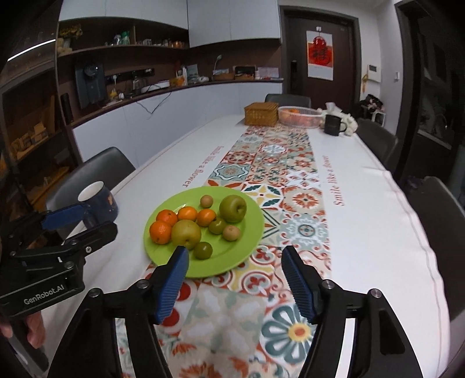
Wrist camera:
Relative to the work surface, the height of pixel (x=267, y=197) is 0.000m.
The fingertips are 0.137m off the work surface.
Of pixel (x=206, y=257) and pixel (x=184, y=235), pixel (x=206, y=257) is lower.
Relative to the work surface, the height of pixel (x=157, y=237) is 0.040m.
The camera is 0.246m above the work surface.
